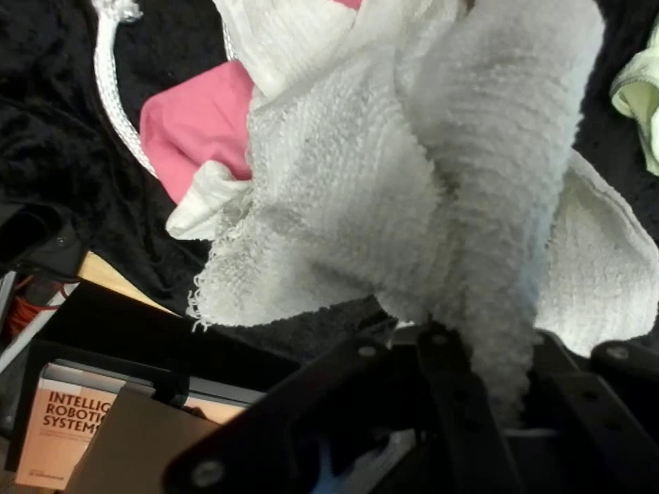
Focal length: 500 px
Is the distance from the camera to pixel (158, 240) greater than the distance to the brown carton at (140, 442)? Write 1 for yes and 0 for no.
0
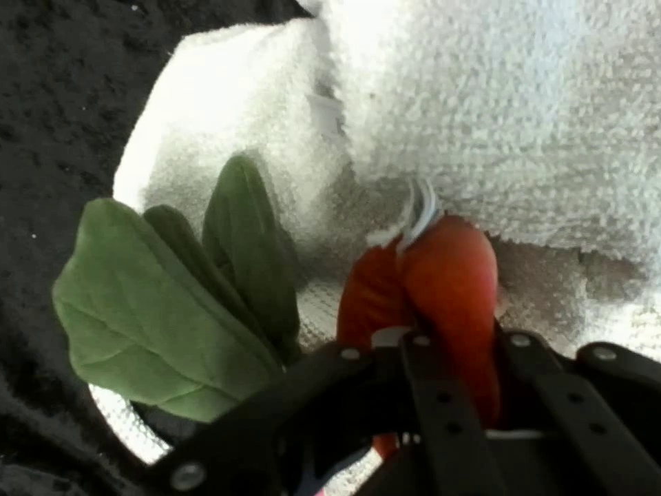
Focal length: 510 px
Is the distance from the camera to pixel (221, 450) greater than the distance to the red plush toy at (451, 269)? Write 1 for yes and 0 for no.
0
